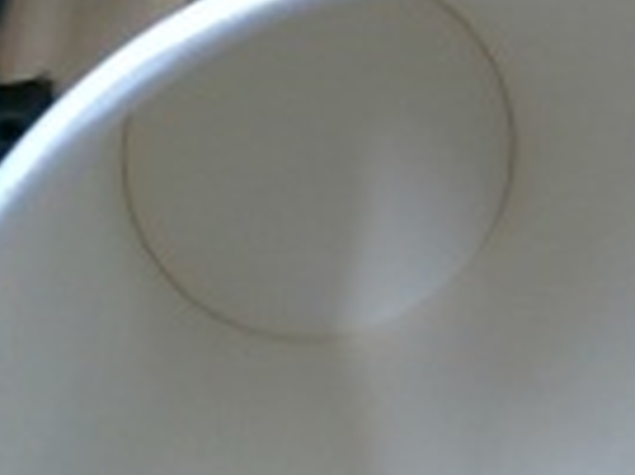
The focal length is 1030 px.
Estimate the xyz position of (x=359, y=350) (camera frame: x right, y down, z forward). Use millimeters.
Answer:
(5, 13, 121)

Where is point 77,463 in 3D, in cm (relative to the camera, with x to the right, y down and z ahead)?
(-2.0, 1.9, 8.6)

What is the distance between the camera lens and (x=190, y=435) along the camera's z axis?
10.0cm

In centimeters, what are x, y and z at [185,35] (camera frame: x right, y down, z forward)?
(-0.7, -1.1, 5.5)

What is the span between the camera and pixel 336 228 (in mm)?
121

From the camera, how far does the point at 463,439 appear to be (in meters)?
0.105

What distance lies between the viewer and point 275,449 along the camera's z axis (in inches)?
4.13

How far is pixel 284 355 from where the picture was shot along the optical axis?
0.120 meters

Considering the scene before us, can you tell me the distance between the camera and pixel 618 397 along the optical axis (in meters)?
0.096

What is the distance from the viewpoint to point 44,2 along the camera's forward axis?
0.261 m

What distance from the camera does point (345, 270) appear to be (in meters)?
0.123

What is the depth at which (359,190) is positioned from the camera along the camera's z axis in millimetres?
119
